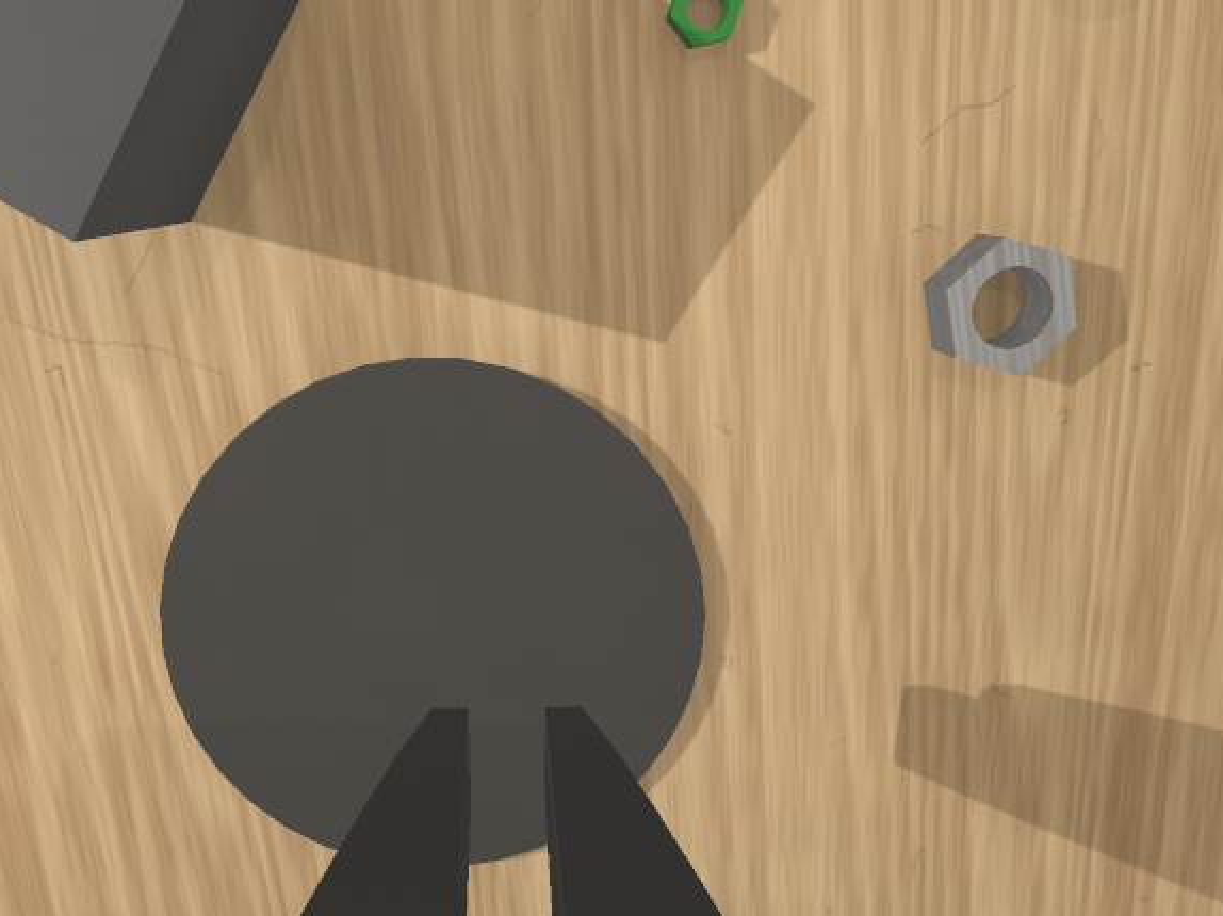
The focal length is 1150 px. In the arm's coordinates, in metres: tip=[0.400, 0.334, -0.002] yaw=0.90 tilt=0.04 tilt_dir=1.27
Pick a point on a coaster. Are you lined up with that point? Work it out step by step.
Coaster: at (427, 593)
Where the gripper would land: (493, 597)
Gap right in the picture ≈ -0.012 m
Gap up in the picture ≈ 0.001 m
Picture right, in the arm's axes = (cos(yaw), sin(yaw)) = (cos(0.90), sin(0.90)) = (0.622, 0.783)
Picture up, in the arm's axes = (-sin(yaw), cos(yaw)) = (-0.783, 0.622)
Move = gap right * picture right + gap up * picture up = -0.012 * (0.622, 0.783) + 0.001 * (-0.783, 0.622) = (-0.008, -0.009) m
Target = tip + move = (0.400, 0.334) + (-0.008, -0.009) = (0.392, 0.325) m
Distance to move = sqrt((-0.008)^2 + (-0.009)^2) = 0.012 m
Lined up (within 0.02 m)? 0.012 < 0.02, so yes
